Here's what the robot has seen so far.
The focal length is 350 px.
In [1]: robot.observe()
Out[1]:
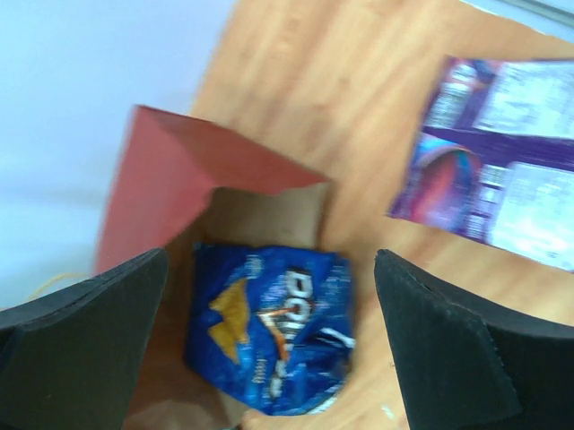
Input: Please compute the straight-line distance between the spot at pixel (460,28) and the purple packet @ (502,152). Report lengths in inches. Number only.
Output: 4.7
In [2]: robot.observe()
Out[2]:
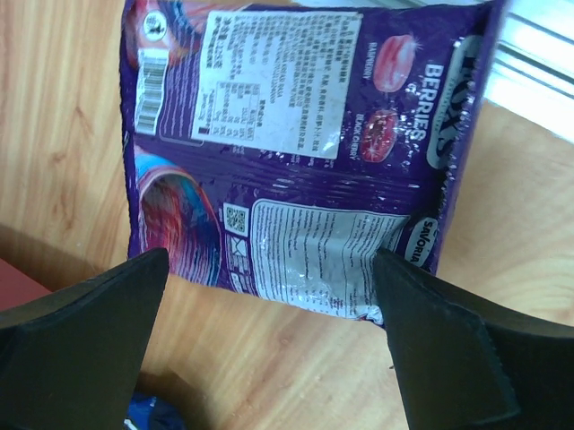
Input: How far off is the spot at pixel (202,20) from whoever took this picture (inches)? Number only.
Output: 5.3
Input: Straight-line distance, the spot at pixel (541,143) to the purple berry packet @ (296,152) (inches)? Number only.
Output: 3.4
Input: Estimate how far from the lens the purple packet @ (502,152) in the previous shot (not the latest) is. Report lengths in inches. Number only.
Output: 8.8
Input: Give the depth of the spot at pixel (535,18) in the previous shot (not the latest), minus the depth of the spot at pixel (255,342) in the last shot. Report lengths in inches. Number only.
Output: 1.7
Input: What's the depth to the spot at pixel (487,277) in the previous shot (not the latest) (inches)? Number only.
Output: 9.8
